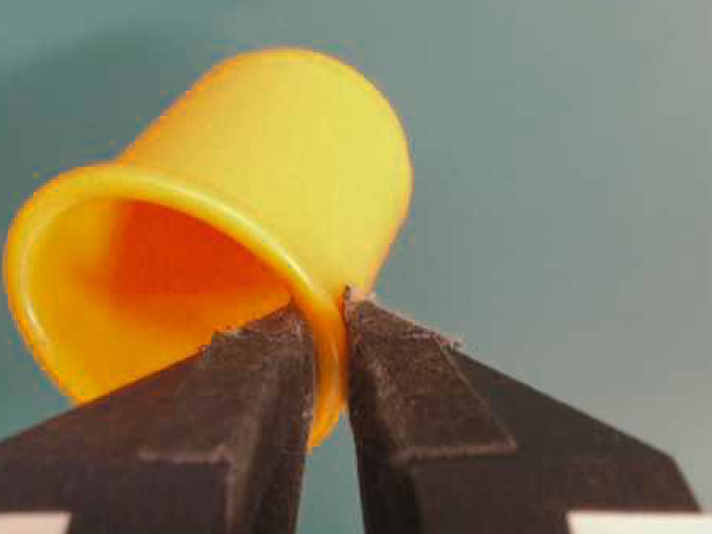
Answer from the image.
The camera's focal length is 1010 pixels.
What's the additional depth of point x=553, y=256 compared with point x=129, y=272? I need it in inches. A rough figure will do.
3 inches.

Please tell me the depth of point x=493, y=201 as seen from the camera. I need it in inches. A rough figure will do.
10 inches.

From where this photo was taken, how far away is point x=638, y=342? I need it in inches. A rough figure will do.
11 inches.

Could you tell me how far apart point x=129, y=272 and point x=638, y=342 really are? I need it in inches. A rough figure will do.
6 inches.

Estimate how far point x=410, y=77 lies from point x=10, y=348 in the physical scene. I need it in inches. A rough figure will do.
5 inches.

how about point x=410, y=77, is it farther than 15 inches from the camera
No.

